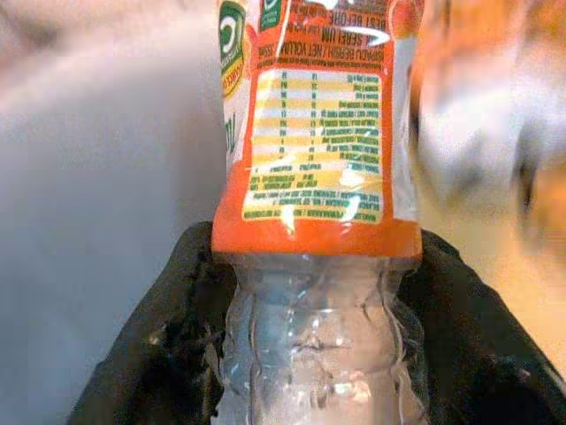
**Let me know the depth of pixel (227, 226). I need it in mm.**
About 69 millimeters from the camera.

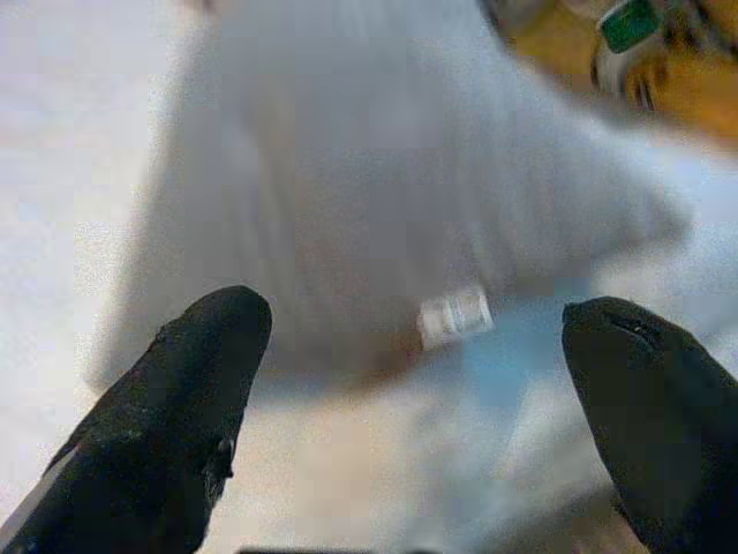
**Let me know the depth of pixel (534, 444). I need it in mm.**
About 287 millimeters from the camera.

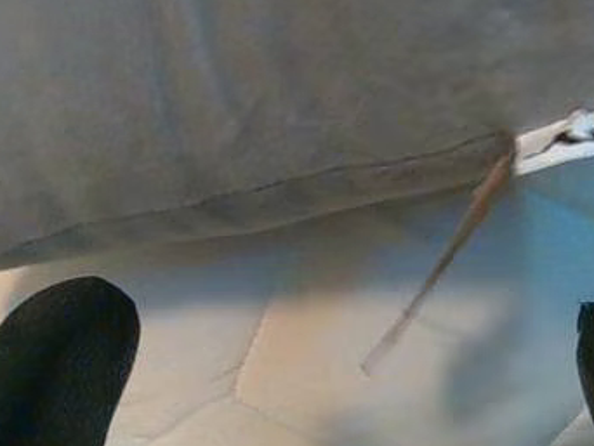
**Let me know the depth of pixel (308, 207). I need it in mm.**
About 161 millimeters from the camera.

